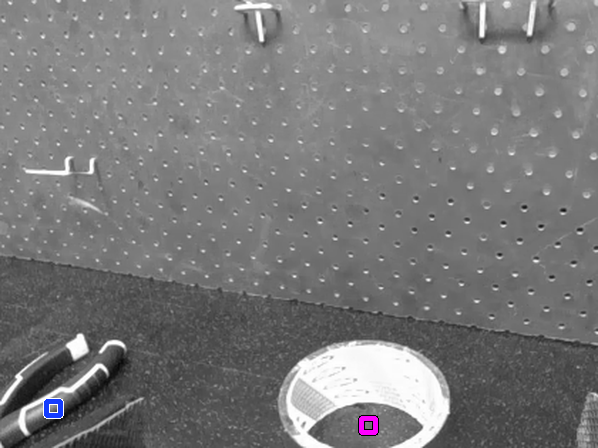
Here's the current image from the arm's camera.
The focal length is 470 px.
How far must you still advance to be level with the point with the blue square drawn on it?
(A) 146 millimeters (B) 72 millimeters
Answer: (A) 146 millimeters
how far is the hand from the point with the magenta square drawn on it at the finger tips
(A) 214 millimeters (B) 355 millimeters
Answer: (A) 214 millimeters
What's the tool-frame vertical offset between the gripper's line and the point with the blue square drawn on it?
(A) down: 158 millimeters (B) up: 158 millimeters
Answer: (A) down: 158 millimeters
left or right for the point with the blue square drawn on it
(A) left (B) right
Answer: (A) left
